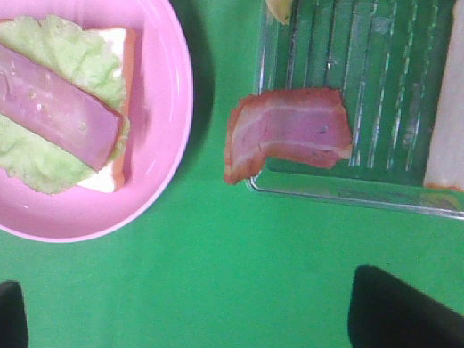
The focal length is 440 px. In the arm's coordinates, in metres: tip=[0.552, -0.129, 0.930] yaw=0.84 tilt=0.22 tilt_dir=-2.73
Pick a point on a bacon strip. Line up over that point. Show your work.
Bacon strip: pixel (298, 125)
Going straight down, the gripper lands at: (229, 161)
Gap right in the image ≈ 0.042 m
Gap up in the image ≈ 0.026 m
Image right, in the arm's axes = (cos(yaw), sin(yaw)) = (cos(0.84), sin(0.84)) = (0.667, 0.745)
Image up, in the arm's axes = (-sin(yaw), cos(yaw)) = (-0.745, 0.667)
Move = gap right * image right + gap up * image up = 0.042 * (0.667, 0.745) + 0.026 * (-0.745, 0.667) = (0.009, 0.049) m
Target = tip + move = (0.552, -0.129) + (0.009, 0.049) = (0.561, -0.080) m
Distance to move = sqrt(0.009^2 + 0.049^2) = 0.050 m
Already lined up (within 0.02 m)? 0.050 >= 0.02, so no
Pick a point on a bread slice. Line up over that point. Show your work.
Bread slice: pixel (109, 179)
Going straight down, the gripper lands at: (229, 161)
Gap right in the image ≈ -0.079 m
Gap up in the image ≈ -0.011 m
Image right, in the arm's axes = (cos(yaw), sin(yaw)) = (cos(0.84), sin(0.84)) = (0.667, 0.745)
Image up, in the arm's axes = (-sin(yaw), cos(yaw)) = (-0.745, 0.667)
Move = gap right * image right + gap up * image up = -0.079 * (0.667, 0.745) + (-0.011) * (-0.745, 0.667) = (-0.044, -0.066) m
Target = tip + move = (0.552, -0.129) + (-0.044, -0.066) = (0.508, -0.195) m
Distance to move = sqrt((-0.044)^2 + (-0.066)^2) = 0.079 m
Already lined up (within 0.02 m)? 0.079 >= 0.02, so no
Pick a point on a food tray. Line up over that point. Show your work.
Food tray: pixel (376, 46)
Going straight down, the gripper lands at: (229, 161)
Gap right in the image ≈ 0.084 m
Gap up in the image ≈ 0.074 m
Image right, in the arm's axes = (cos(yaw), sin(yaw)) = (cos(0.84), sin(0.84)) = (0.667, 0.745)
Image up, in the arm's axes = (-sin(yaw), cos(yaw)) = (-0.745, 0.667)
Move = gap right * image right + gap up * image up = 0.084 * (0.667, 0.745) + 0.074 * (-0.745, 0.667) = (0.001, 0.112) m
Target = tip + move = (0.552, -0.129) + (0.001, 0.112) = (0.553, -0.017) m
Distance to move = sqrt(0.001^2 + 0.112^2) = 0.112 m
Already lined up (within 0.02 m)? 0.112 >= 0.02, so no
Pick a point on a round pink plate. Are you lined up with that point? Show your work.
Round pink plate: pixel (78, 214)
Going straight down, the gripper lands at: (229, 161)
Gap right in the image ≈ -0.107 m
Gap up in the image ≈ -0.042 m
Image right, in the arm's axes = (cos(yaw), sin(yaw)) = (cos(0.84), sin(0.84)) = (0.667, 0.745)
Image up, in the arm's axes = (-sin(yaw), cos(yaw)) = (-0.745, 0.667)
Move = gap right * image right + gap up * image up = -0.107 * (0.667, 0.745) + (-0.042) * (-0.745, 0.667) = (-0.040, -0.108) m
Target = tip + move = (0.552, -0.129) + (-0.040, -0.108) = (0.512, -0.237) m
Distance to move = sqrt((-0.040)^2 + (-0.108)^2) = 0.115 m
Lined up (within 0.02 m)? 0.115 >= 0.02, so no
